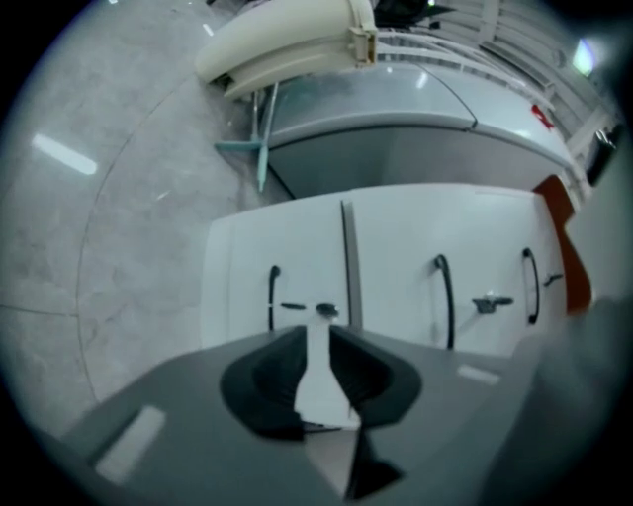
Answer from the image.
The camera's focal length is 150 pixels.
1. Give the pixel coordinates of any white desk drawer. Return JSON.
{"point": [286, 247]}
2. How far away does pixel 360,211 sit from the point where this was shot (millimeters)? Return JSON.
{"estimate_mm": 170}
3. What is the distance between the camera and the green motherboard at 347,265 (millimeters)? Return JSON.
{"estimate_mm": null}
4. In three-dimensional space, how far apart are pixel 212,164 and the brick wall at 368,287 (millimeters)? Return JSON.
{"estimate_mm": null}
